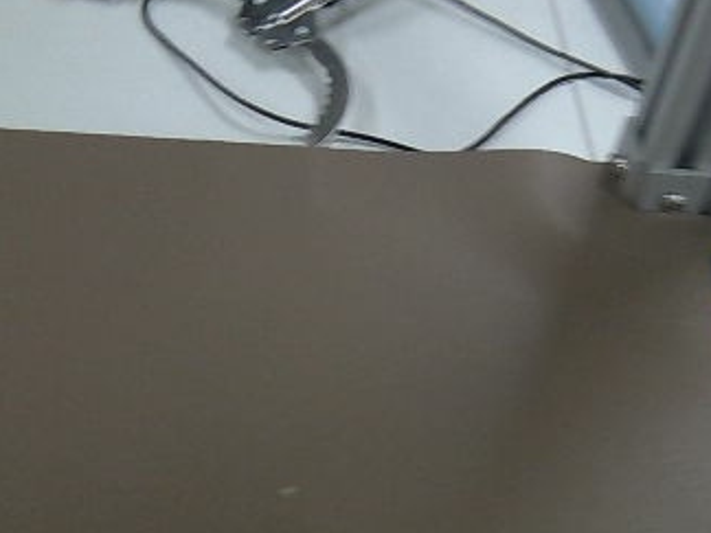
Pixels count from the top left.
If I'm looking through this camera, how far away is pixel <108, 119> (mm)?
The depth is 560 mm.
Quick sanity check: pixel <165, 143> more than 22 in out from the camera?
No.
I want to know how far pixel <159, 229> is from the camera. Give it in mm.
Pixel <159, 229> sits about 378 mm away.
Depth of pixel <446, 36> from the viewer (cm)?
Around 63.2 cm.
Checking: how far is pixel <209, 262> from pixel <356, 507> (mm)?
approx 109 mm
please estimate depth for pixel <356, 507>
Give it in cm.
I'd estimate 31.2 cm.
